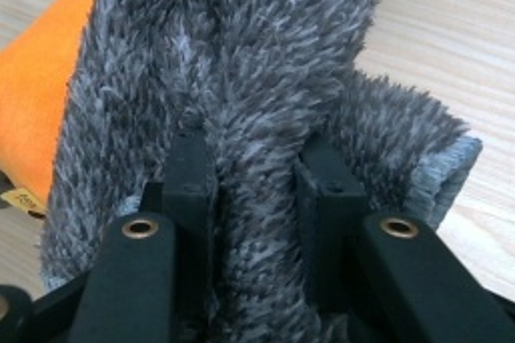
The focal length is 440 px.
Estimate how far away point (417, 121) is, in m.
0.09
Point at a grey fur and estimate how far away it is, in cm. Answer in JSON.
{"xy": [255, 41], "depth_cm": 8.8}
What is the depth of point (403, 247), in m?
0.07
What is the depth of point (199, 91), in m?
0.09
